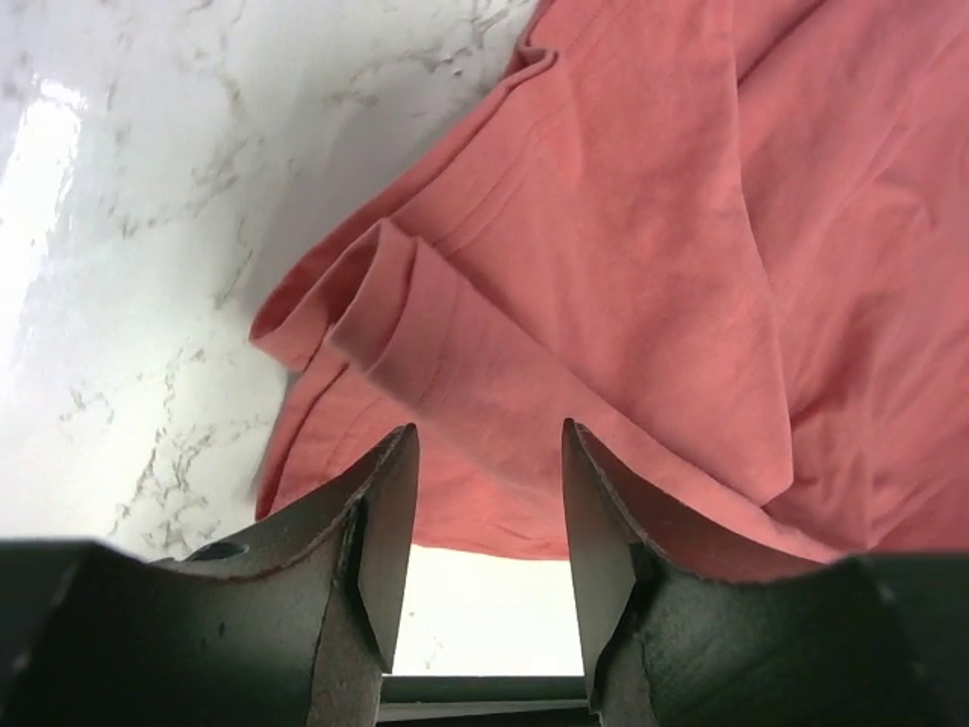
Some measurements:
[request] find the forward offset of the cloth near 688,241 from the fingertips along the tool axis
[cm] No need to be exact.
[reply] 11cm
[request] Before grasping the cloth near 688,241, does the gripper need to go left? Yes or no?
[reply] no
